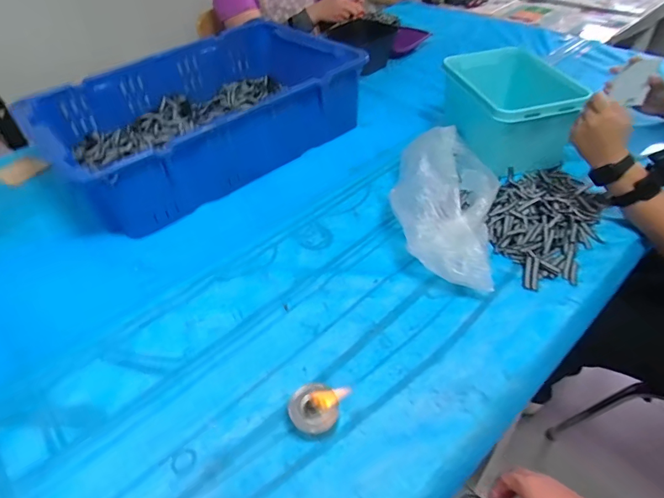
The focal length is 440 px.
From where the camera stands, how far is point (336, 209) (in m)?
0.848

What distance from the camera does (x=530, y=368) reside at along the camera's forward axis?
1.991 feet

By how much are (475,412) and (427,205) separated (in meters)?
0.312

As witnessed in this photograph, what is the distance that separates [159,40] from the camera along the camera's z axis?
2530mm

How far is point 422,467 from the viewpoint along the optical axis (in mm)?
508

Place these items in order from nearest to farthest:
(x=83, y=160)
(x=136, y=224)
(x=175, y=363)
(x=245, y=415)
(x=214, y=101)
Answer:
(x=245, y=415) < (x=175, y=363) < (x=136, y=224) < (x=83, y=160) < (x=214, y=101)

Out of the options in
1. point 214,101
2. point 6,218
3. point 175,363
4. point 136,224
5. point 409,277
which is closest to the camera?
point 175,363

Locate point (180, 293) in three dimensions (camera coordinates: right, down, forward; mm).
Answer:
(-248, 74, 717)

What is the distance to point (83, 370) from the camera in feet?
2.042

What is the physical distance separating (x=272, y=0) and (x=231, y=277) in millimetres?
1147

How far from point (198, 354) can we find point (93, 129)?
26.76 inches

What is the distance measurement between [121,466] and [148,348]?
16.3 centimetres

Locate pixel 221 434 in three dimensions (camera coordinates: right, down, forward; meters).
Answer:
(-0.138, 0.232, 0.549)

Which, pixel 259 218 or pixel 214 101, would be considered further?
pixel 214 101

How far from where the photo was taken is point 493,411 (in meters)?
0.549

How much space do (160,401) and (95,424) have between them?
3.22 inches

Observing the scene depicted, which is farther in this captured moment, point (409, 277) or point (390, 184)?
point (390, 184)

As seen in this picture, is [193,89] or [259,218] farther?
[193,89]

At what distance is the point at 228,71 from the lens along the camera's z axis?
3.790ft

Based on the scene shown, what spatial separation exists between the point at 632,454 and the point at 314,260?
3.202ft

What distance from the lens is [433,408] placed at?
560 mm

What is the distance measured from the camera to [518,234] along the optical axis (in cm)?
71.0

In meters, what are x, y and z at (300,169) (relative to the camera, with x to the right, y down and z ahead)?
(-0.069, -0.172, 0.947)
